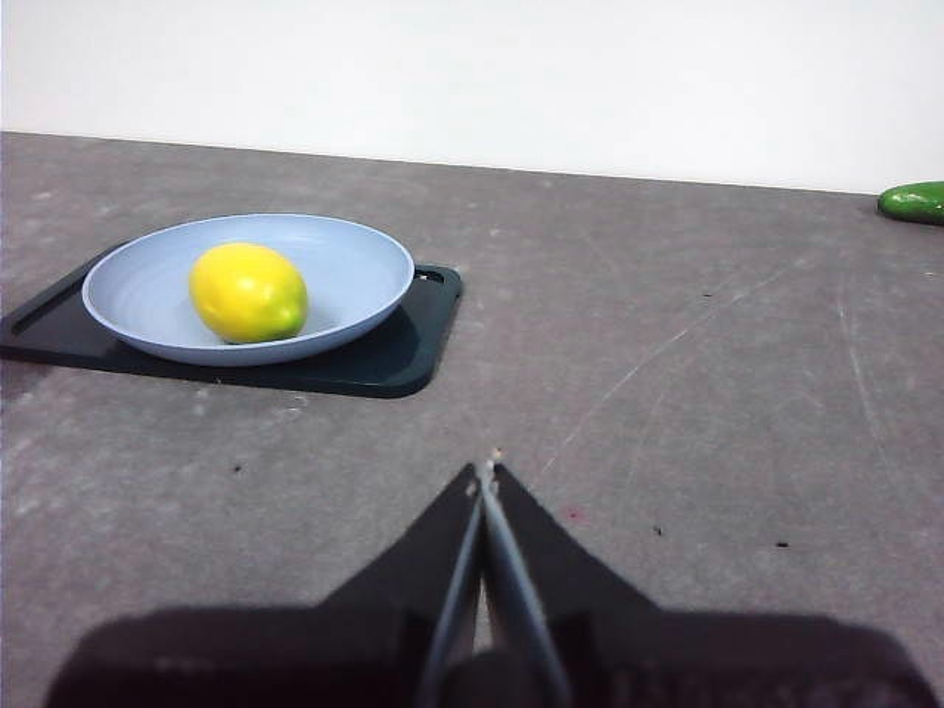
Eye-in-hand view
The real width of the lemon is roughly 2.5 in.
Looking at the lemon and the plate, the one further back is the plate.
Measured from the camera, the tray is 15.6 in away.
